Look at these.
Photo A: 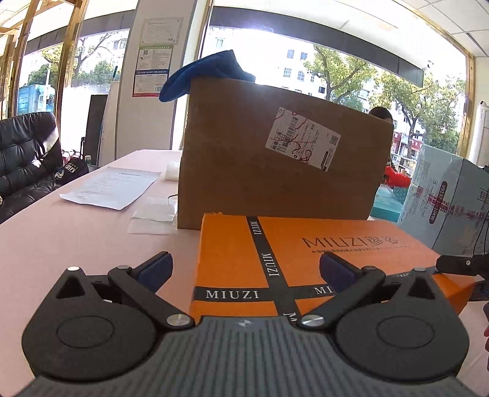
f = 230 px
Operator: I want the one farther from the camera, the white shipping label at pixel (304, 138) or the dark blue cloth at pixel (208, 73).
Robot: The white shipping label is farther.
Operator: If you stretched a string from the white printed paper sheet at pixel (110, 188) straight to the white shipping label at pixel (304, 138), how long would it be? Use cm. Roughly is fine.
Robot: Around 52 cm, point to point.
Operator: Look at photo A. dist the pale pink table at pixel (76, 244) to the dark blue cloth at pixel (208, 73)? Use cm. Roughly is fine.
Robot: Close to 38 cm.
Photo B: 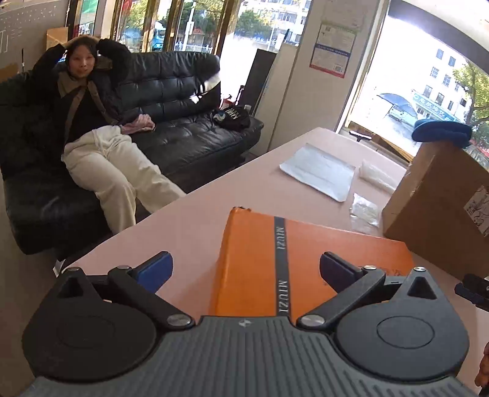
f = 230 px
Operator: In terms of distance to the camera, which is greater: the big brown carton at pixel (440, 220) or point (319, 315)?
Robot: My answer is the big brown carton at pixel (440, 220).
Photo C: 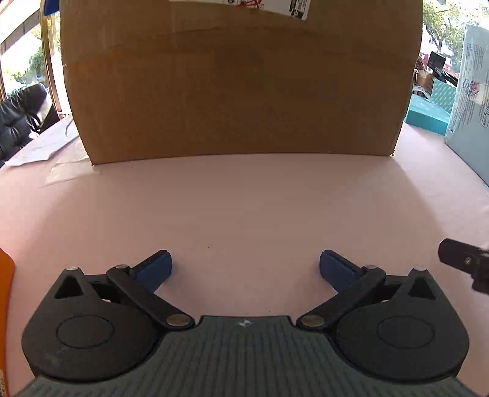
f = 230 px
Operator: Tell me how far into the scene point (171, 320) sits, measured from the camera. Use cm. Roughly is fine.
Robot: The camera is 6 cm from point (171, 320).
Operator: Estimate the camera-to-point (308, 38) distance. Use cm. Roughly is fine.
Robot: Depth: 18 cm.
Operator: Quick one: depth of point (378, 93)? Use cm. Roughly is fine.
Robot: Roughly 22 cm from the viewpoint.
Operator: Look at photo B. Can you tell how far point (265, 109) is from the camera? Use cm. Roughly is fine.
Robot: About 205 cm.
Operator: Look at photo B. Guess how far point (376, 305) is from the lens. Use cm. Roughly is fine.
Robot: It's roughly 6 cm from the lens.
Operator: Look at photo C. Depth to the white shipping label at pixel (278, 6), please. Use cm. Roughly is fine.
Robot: That's 16 cm.
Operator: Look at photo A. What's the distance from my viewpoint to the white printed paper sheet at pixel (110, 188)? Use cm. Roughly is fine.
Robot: Its depth is about 57 cm.
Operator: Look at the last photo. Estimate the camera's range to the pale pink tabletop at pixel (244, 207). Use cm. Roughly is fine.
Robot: Somewhere near 19 cm.
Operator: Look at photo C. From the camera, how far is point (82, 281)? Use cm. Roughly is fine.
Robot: Close to 7 cm.
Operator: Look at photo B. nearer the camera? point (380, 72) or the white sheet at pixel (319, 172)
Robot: Going with the white sheet at pixel (319, 172).
